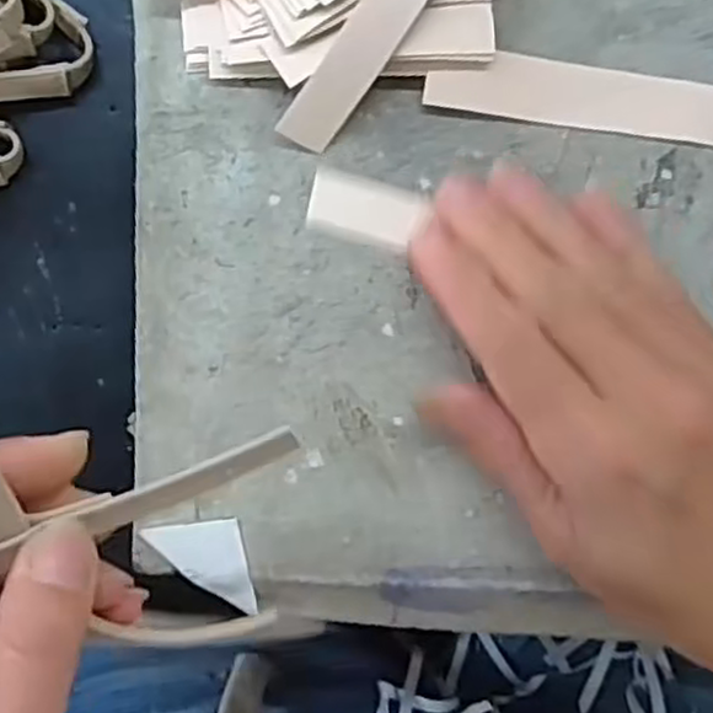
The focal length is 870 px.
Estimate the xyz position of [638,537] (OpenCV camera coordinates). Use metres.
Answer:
(0.070, 0.045, 0.239)

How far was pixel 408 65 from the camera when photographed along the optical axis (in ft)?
0.85

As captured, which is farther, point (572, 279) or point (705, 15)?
point (705, 15)

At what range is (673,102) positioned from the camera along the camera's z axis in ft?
0.91

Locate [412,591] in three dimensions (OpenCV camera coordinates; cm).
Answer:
(1.5, 6.9, 27.1)

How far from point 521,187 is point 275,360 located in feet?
0.29

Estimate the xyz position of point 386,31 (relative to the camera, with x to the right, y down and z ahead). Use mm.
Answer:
(8, -96, 251)

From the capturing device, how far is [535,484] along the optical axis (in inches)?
9.82

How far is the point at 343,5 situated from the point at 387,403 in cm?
11.9

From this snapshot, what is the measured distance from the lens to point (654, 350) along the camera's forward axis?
0.796 ft

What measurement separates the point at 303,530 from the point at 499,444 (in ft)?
0.21

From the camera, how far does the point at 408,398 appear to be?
27.0 centimetres

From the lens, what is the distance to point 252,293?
0.26 metres

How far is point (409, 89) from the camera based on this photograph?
26.8 cm

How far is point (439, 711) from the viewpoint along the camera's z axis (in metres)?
0.39

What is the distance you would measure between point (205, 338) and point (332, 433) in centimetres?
4.8

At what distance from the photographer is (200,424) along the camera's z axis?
10.33 inches

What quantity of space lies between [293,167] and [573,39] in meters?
0.10

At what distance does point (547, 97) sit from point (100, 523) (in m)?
0.18
